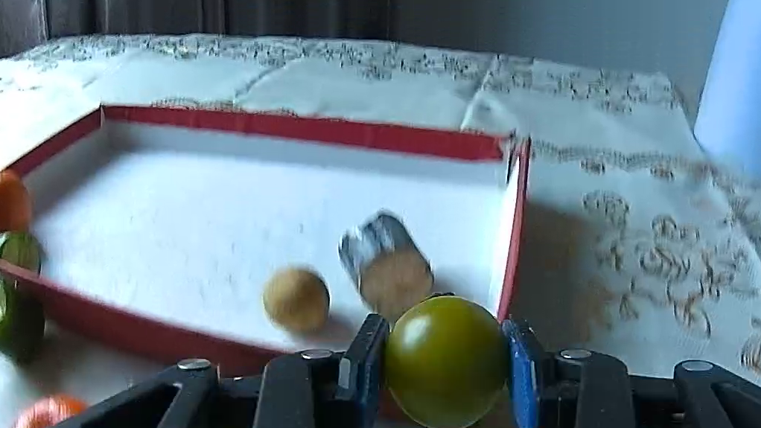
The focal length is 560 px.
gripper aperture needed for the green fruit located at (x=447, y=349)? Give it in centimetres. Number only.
2.8
